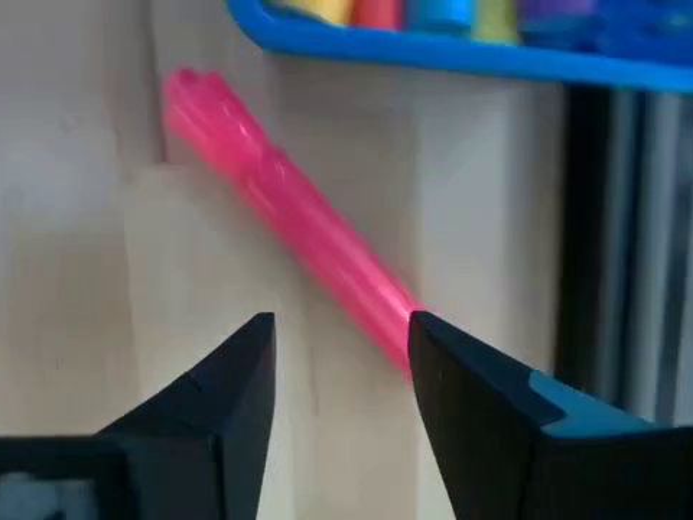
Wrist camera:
<question>If the yellow marker at 503,26 were moved halfway toward the pink marker at 208,116, would it then be right of the pink marker at 208,116 in the camera's view?</question>
<answer>yes</answer>
<question>If the yellow marker at 503,26 stays put and the pink marker at 208,116 is nudged sideways toward it, is the pink marker at 208,116 nudged right or left?</question>
<answer>right</answer>
